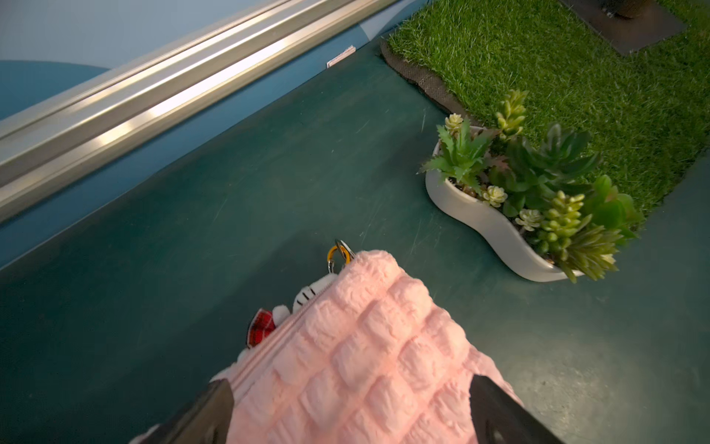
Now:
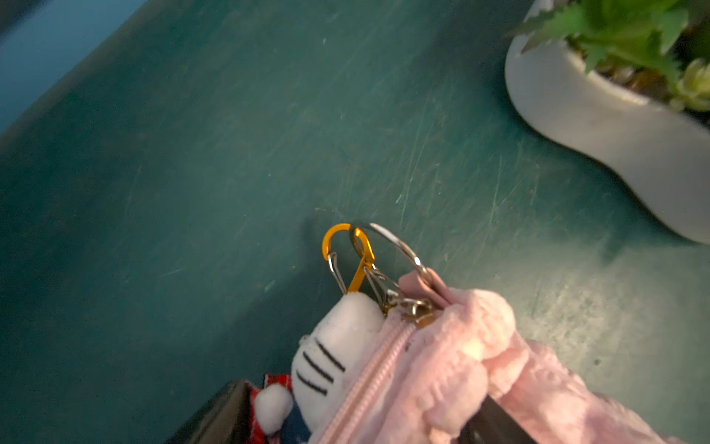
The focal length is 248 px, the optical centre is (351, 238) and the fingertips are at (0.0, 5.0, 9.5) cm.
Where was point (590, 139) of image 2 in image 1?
[463, 216]
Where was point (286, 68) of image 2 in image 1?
[311, 159]
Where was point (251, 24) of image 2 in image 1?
[295, 138]
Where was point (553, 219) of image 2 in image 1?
[447, 256]
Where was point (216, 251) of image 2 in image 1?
[258, 244]
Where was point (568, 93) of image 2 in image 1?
[447, 192]
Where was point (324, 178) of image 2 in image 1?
[323, 218]
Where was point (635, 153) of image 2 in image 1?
[482, 225]
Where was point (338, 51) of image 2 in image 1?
[339, 156]
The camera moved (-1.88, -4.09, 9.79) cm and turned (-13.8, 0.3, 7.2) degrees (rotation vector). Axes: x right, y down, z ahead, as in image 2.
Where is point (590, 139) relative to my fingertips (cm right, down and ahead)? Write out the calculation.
In image 1: (463, 216)
Lens distortion: small
Without the rotation = (463, 216) rotated by (13.8, -0.3, -7.2) degrees = (460, 139)
Shift in x = 460 − 590 = -130 px
Pixels from centre = 460 − 351 = 109 px
Depth = (focal length × move right − pixels from centre × move ahead) ÷ shift = (248 × (-1.88) − 109 × 9.79) ÷ (-130) = (-466.24 − 1067.11) ÷ (-130) = -1533.35 ÷ (-130) = 11.8 cm
Right of the camera ≈ 11.4 cm
Down from the camera ≈ -4.4 cm
From the fingertips = (right, down, depth) − fingertips = (11.4, -4.4, 11.8) − (0.0, 5.0, 9.5) = (11.4, -9.4, 2.3) cm
Between the fingers? no
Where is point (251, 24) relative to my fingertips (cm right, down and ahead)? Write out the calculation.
In image 1: (295, 138)
Lens distortion: small
Without the rotation = (295, 138) rotated by (13.8, -0.3, -7.2) degrees = (268, 69)
Shift in y = 69 − 24 = 45 px
Pixels from centre = 69 − 238 = -169 px
Depth = (focal length × move down − pixels from centre × move ahead) ÷ shift = (248 × (-4.09) − (-169) × 9.79) ÷ 45 = (-1014.32 − (-1654.51)) ÷ 45 = 640.19 ÷ 45 = 14.2 cm
Right of the camera ≈ -5.7 cm
Down from the camera ≈ -11.5 cm
From the fingertips = (right, down, depth) − fingertips = (-5.7, -11.5, 14.2) − (0.0, 5.0, 9.5) = (-5.7, -16.5, 4.7) cm
Between the fingers? no
